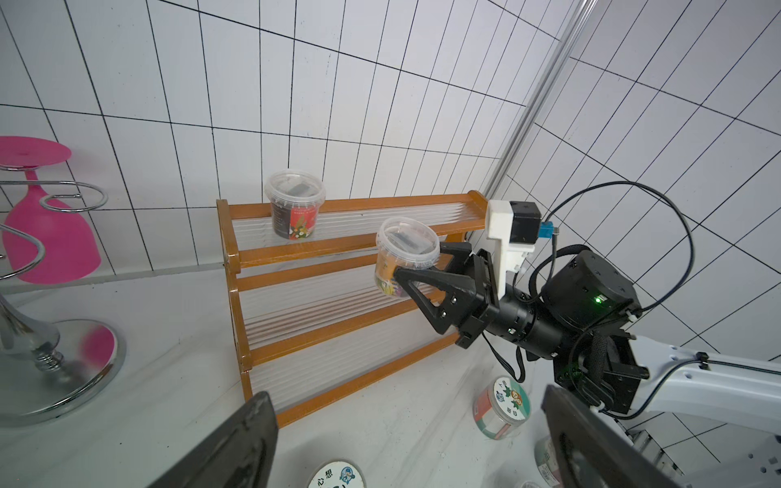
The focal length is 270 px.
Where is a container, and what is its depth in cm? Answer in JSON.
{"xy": [407, 249], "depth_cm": 27.9}
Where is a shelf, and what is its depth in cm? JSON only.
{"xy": [303, 247], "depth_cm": 34.7}
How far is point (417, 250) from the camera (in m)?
0.281
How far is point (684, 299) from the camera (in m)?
0.593
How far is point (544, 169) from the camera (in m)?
0.822
